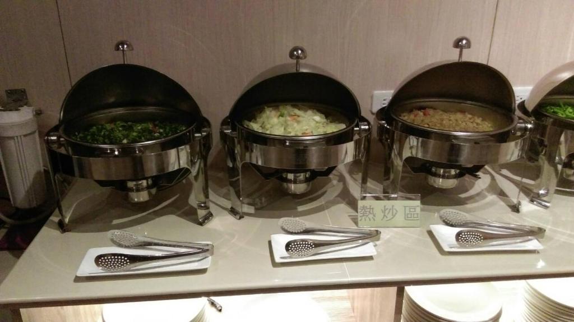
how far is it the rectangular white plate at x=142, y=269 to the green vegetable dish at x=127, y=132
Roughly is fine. About 0.4 m.
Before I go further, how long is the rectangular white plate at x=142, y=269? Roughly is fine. About 0.3 m.
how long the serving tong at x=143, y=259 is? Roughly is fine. About 0.3 m.
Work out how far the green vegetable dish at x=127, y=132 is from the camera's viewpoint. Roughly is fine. About 1.6 m.
